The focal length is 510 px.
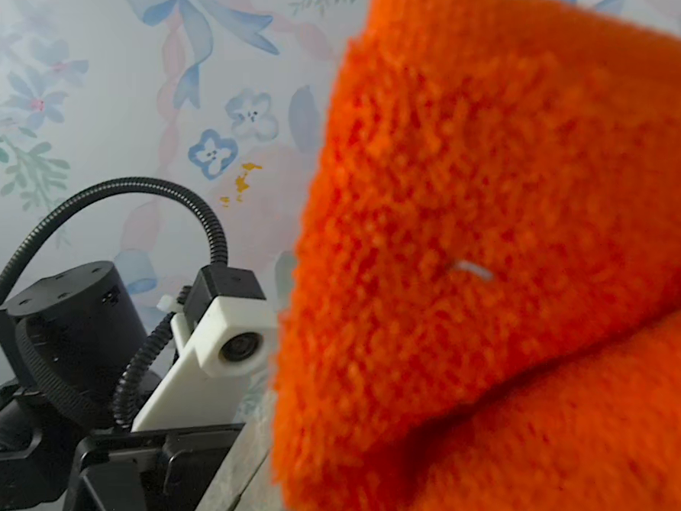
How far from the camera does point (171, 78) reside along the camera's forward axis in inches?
28.37

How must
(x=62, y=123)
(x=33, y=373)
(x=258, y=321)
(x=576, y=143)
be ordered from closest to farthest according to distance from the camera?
(x=576, y=143)
(x=258, y=321)
(x=33, y=373)
(x=62, y=123)

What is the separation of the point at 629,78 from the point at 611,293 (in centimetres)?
2.2

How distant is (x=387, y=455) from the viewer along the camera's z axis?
0.06 metres

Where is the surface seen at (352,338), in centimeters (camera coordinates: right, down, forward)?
(0.2, 0.8, 5.7)

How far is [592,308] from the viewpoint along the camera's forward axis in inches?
2.15

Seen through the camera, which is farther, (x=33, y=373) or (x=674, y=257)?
(x=33, y=373)

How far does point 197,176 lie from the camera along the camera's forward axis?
2.481ft

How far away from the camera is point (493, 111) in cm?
5.0

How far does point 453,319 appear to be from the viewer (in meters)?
0.06

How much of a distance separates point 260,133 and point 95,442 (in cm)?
56.1

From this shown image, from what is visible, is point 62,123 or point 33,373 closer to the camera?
point 33,373

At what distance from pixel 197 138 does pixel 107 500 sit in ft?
1.89

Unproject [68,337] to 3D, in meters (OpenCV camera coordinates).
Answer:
(-0.144, 0.040, 0.310)

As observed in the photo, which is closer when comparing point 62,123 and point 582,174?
point 582,174

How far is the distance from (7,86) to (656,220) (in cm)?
78.3

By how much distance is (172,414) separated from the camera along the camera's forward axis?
0.28 metres

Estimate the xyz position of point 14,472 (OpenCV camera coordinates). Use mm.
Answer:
(-188, 118, 348)

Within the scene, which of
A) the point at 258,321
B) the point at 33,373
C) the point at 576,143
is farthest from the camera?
the point at 33,373

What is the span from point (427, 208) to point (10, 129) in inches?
30.18

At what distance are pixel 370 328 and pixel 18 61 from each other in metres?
0.76

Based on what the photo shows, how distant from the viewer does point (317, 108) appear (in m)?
0.79

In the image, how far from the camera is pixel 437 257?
0.180 feet
